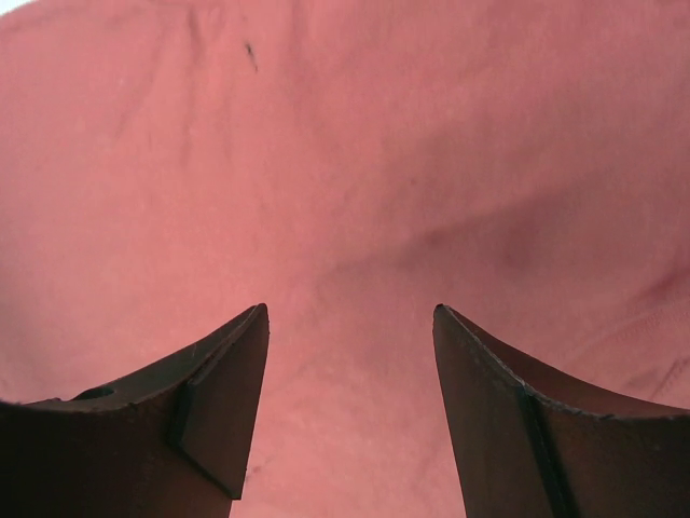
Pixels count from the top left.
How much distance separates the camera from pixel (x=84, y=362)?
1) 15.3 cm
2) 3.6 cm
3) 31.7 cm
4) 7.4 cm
3
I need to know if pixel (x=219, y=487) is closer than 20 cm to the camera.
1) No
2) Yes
2
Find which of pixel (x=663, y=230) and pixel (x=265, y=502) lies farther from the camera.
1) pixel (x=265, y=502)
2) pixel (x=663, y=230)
1
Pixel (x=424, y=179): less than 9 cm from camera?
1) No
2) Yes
1
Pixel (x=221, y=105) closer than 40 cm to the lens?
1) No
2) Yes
2
